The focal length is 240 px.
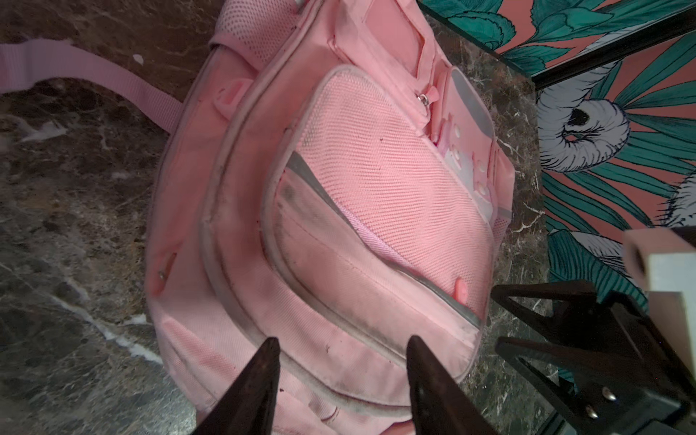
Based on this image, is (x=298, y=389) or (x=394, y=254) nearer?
(x=298, y=389)

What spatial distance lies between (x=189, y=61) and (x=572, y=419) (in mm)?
386

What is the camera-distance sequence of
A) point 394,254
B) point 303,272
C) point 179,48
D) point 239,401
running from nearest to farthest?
point 239,401
point 303,272
point 394,254
point 179,48

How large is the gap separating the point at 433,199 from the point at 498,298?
13.0 cm

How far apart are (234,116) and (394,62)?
0.492 ft

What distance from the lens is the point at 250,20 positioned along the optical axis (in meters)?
0.165

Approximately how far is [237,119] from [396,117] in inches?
4.16

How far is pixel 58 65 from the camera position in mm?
155

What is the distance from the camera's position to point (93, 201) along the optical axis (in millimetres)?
160

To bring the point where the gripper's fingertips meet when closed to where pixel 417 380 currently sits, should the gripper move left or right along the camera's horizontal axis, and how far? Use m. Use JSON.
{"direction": "right", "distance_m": 0.026}

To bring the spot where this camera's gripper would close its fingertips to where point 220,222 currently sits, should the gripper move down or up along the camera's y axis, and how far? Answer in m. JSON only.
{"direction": "up", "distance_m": 0.046}

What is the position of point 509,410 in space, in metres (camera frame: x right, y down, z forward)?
(0.301, 0.336, 0.436)

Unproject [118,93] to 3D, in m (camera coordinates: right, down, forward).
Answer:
(-0.155, -0.076, 0.170)

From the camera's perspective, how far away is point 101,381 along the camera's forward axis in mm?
157

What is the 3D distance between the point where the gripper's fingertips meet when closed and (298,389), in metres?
0.047

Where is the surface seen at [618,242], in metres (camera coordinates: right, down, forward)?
(0.619, 0.068, 0.542)

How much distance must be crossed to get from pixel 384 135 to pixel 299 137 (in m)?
0.065

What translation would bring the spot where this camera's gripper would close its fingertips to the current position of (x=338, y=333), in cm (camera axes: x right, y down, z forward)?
(-0.1, 1.0, 3.5)

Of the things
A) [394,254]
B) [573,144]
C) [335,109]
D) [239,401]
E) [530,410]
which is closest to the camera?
[239,401]

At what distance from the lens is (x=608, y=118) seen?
1.818 ft

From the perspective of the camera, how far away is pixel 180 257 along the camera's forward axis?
11.0 centimetres

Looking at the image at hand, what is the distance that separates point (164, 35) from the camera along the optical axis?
7.34 inches

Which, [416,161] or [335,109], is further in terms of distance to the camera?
[416,161]

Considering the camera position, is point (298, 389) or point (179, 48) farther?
point (179, 48)

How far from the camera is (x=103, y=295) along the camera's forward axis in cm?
16.0

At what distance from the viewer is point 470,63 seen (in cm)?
43.6

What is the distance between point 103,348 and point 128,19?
0.214m
